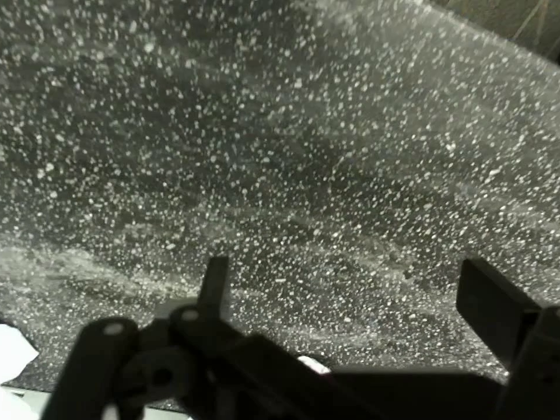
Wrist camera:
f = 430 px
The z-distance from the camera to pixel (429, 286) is 11.5 in.
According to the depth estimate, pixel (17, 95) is 7.6 in from the camera.
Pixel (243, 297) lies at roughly 11.2 in from the camera.
